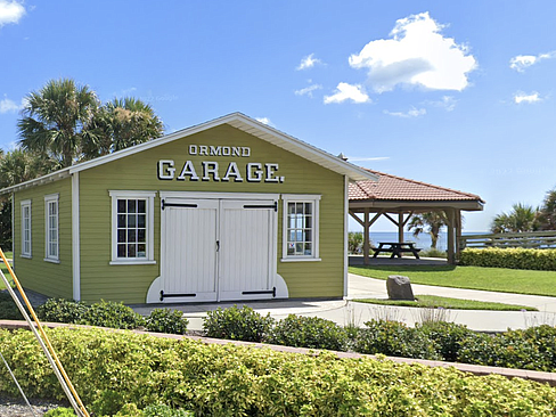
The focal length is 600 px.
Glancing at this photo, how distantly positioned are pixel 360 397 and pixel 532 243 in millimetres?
23829

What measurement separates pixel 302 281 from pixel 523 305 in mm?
4719

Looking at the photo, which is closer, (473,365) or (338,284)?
(473,365)

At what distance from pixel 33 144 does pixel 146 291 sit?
15.0 m

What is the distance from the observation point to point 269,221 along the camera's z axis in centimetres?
1292

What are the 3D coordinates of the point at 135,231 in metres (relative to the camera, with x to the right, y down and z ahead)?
(-2.93, 0.47, 11.96)

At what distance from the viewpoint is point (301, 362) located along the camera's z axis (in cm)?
481

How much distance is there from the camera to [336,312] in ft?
38.8

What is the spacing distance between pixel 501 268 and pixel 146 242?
54.7 ft

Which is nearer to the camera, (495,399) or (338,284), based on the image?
(495,399)

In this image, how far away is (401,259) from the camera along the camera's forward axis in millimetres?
28749

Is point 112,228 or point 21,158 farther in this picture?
point 21,158

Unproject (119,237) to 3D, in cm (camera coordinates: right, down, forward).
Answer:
(-321, 58, 1181)

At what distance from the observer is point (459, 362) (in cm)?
565

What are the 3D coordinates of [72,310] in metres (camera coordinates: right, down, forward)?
(-2.66, 1.30, 7.56)

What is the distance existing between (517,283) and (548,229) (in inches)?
497

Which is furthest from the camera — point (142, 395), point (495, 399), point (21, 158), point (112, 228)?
point (21, 158)

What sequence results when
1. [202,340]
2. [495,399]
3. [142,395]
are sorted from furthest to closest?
[202,340]
[142,395]
[495,399]

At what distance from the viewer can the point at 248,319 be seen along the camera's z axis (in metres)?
6.85

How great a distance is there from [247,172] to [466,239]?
18.0m

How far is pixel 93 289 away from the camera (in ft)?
37.8

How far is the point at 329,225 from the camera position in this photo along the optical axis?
44.7 feet

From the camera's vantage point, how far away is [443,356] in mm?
5972
